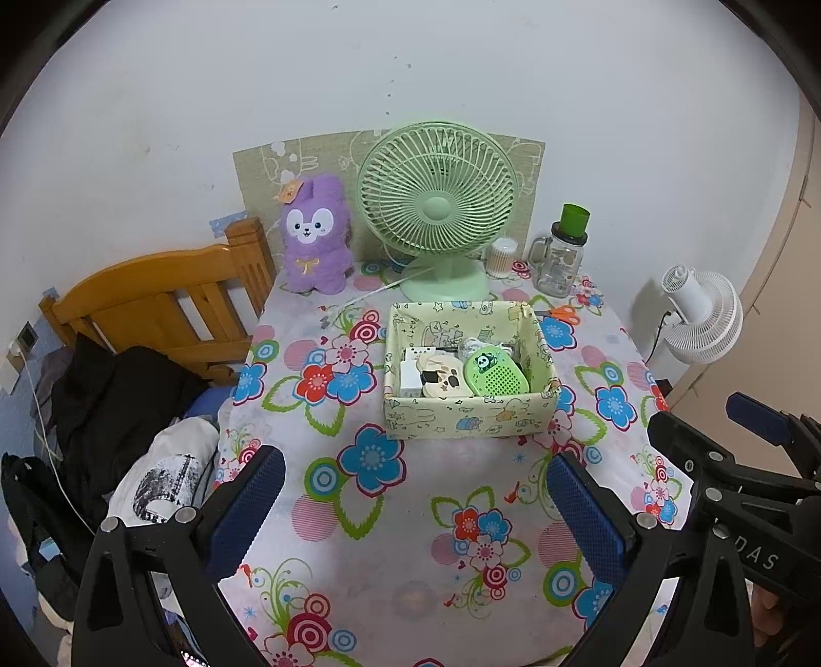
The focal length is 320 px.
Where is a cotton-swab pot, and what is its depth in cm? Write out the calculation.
Pixel: (499, 257)
Edge pixels: (483, 256), (516, 259)
Span in pixels = sqrt((516 - 483)^2 + (259 - 256)^2) = 33 px
Real span ≈ 6.6 cm
Distance = focal length * real span / span in pixels = 320 * 6.6 / 33 = 64.0 cm
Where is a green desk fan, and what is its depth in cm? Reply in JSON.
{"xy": [436, 206], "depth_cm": 35.8}
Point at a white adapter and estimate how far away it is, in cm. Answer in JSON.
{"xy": [411, 370], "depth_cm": 39.3}
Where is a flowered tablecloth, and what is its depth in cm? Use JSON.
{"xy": [390, 518], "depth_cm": 32.4}
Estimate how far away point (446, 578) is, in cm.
27.8
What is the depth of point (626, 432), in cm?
38.6
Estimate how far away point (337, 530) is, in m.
0.31
